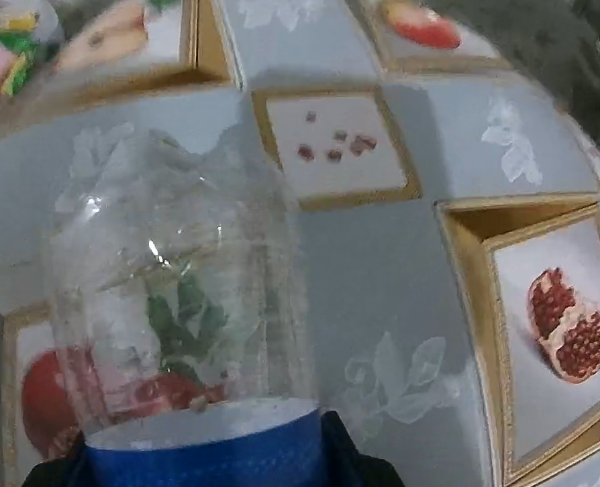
From where this photo was taken, how far away is the fruit-patterned grey table at pixel 435,281?
A) 17.8 cm
B) 38.8 cm
-> A
Given the spot at pixel 458,78 and the spot at pixel 223,408, return the one farther from the camera.
A) the spot at pixel 458,78
B) the spot at pixel 223,408
-> A
camera to the spot at pixel 333,238 distance pls
A) 12.5 cm
B) 17.8 cm
C) 25.3 cm
-> B
Report the depth value at the spot at pixel 418,78.
A) 22.5 cm
B) 12.4 cm
-> A
distance camera the spot at pixel 285,180
A) 69.1 cm
B) 18.5 cm
C) 35.7 cm
-> B
Depth of the spot at pixel 290,139 from the viewer?
A) 37.3 cm
B) 71.7 cm
C) 10.1 cm
D) 19.4 cm
-> D
Taking depth into account, what's the distance between the fruit-patterned grey table at pixel 435,281 and the spot at pixel 418,78?
A) 5.0 cm
B) 19.3 cm
C) 7.8 cm
D) 12.3 cm
-> D
